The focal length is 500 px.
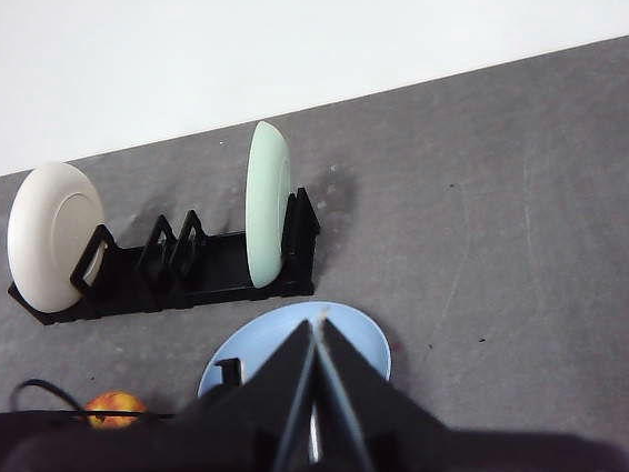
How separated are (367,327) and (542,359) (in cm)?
17.2

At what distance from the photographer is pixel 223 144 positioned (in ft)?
2.989

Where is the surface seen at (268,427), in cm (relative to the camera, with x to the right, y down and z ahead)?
(-0.7, 3.0, 7.9)

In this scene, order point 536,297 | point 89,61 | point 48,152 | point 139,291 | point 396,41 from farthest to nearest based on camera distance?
point 48,152, point 89,61, point 396,41, point 139,291, point 536,297

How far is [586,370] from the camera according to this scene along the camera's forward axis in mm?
461

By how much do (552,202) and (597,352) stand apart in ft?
0.669

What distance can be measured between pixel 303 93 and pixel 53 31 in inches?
17.20

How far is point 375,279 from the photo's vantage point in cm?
60.4

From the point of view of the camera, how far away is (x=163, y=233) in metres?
0.731

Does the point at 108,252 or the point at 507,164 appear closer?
the point at 507,164

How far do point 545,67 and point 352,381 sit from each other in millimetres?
846

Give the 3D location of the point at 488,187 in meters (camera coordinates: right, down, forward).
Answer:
(0.227, -0.064, 0.654)

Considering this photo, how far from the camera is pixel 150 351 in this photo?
2.056 ft

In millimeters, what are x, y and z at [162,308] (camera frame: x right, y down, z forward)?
(-201, 96, 667)

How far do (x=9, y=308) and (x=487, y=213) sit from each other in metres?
0.700

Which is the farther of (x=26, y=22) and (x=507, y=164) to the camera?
(x=26, y=22)

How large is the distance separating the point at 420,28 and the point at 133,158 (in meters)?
0.574

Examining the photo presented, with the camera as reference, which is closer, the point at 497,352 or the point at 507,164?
the point at 497,352

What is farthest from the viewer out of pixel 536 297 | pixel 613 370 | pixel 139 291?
pixel 139 291

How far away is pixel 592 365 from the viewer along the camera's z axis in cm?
46.3

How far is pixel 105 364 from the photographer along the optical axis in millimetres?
633

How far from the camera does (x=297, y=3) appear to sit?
2.618ft

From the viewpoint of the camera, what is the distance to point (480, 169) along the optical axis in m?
0.681
